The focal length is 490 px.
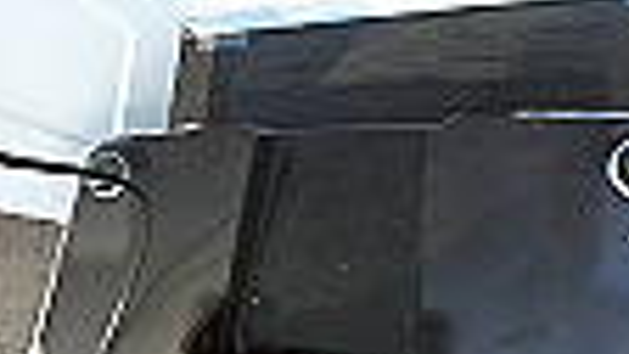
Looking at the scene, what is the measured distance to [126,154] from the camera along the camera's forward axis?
1.924 feet

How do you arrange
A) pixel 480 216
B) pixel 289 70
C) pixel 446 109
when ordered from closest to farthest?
pixel 480 216 < pixel 446 109 < pixel 289 70

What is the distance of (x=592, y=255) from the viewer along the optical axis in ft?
1.212

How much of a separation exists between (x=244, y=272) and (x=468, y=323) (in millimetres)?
229

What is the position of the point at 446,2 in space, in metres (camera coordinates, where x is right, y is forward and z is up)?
(0.201, 0.750, 0.263)

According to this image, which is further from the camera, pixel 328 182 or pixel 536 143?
pixel 328 182

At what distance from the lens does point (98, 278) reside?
0.545 m

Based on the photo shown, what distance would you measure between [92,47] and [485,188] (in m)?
0.552

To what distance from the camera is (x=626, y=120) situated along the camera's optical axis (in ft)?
1.290

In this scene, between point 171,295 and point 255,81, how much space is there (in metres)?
0.452

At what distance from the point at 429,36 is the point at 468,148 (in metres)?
0.372

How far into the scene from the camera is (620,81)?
0.642m

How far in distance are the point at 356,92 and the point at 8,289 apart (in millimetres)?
732

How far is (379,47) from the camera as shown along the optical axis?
30.91 inches

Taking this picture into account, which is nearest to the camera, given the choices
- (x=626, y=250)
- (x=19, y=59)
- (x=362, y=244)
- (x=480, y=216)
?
(x=626, y=250)

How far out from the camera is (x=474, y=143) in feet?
1.444

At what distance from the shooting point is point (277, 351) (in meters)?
0.462

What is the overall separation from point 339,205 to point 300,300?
0.106 meters

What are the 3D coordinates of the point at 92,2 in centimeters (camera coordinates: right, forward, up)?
(-28.9, 69.2, 22.7)

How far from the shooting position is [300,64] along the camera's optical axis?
830 mm

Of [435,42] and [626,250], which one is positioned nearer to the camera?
[626,250]

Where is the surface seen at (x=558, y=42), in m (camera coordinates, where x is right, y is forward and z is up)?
(0.347, 0.685, 0.192)
